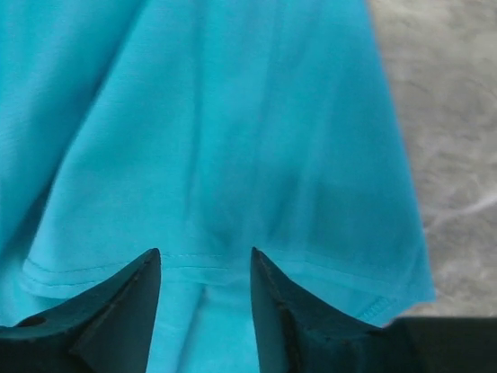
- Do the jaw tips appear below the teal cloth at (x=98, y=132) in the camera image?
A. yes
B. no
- A.
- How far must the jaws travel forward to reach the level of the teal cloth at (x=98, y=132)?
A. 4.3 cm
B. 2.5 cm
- A.
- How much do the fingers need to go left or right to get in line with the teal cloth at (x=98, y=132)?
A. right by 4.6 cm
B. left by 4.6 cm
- B.
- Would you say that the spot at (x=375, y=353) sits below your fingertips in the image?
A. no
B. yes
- B.
